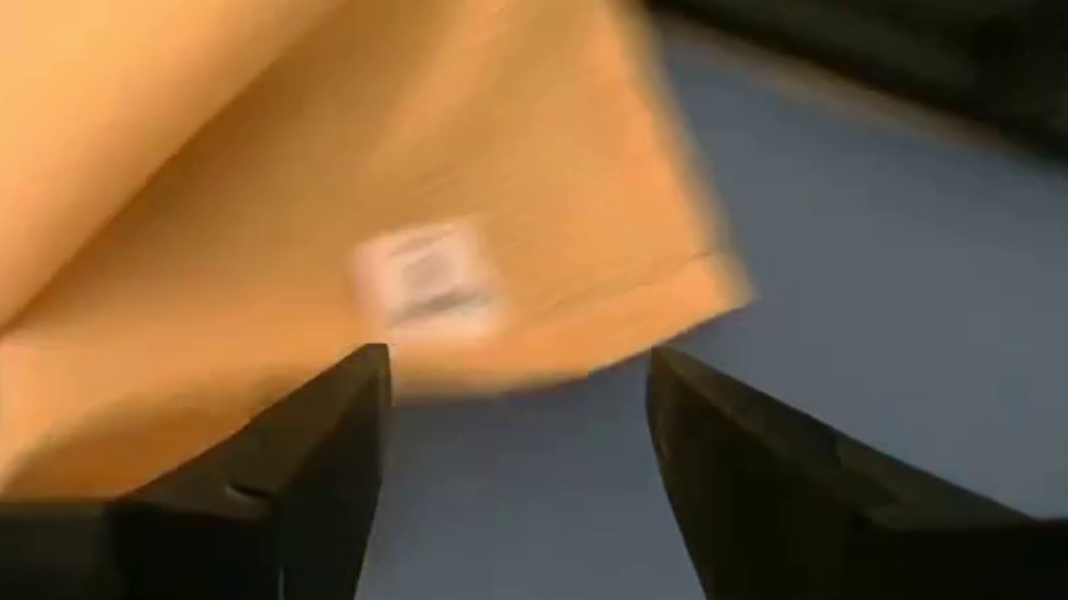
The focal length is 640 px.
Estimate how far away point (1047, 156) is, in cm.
14.1
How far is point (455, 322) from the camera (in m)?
0.136
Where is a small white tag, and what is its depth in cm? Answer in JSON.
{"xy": [429, 289], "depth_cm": 13.6}
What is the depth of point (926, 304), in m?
0.145
